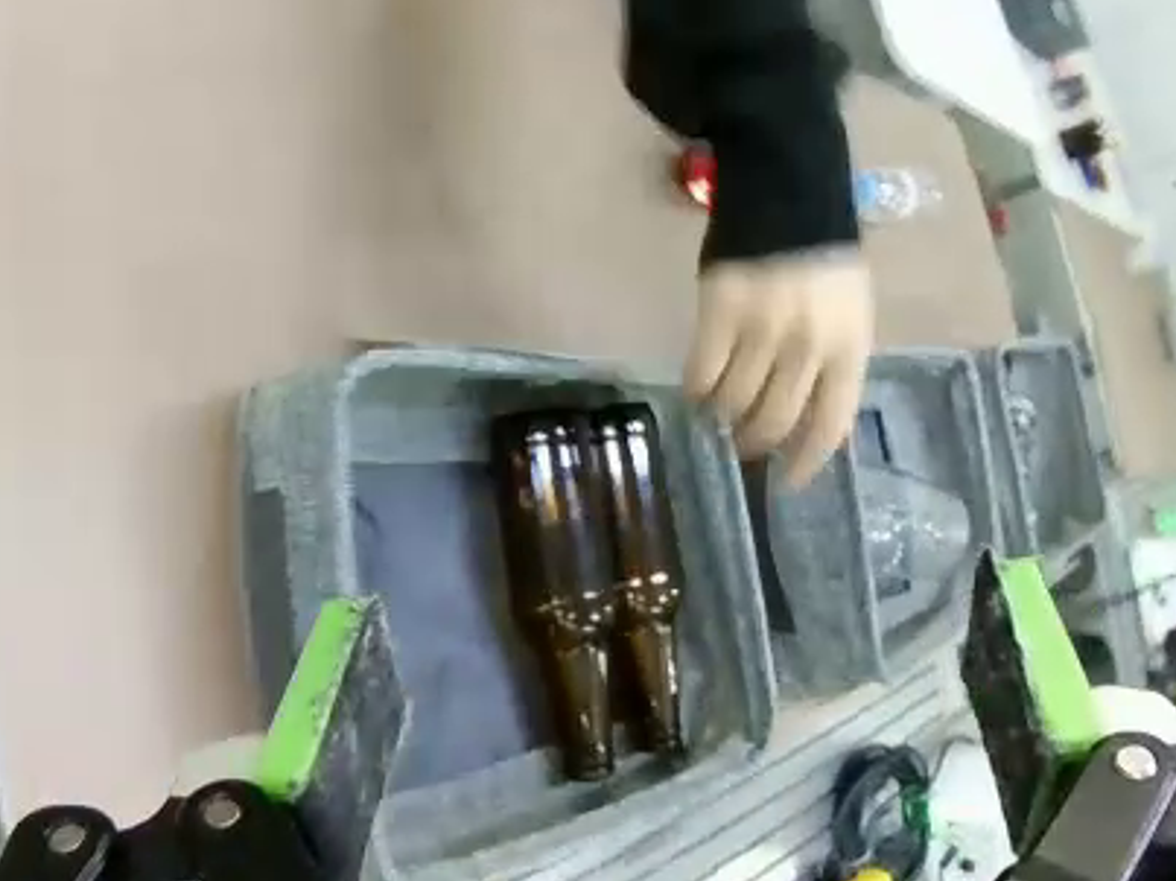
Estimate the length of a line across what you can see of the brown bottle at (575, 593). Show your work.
Real size ≈ 5.1 cm
Edges: (512, 602), (610, 589)
Apparent size = √((610 − 512)² + (602 − 589)²) = 99 px
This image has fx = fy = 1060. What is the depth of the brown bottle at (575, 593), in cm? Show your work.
Depth = focal length × real size / apparent size = 1060 × 5.1 / 99 = 54.6 cm
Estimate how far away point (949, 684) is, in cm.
113.4
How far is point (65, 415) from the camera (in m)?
0.41
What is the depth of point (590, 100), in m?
0.72
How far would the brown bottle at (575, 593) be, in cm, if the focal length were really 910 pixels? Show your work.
Depth = focal length × real size / apparent size = 910 × 5.1 / 99 = 46.9 cm
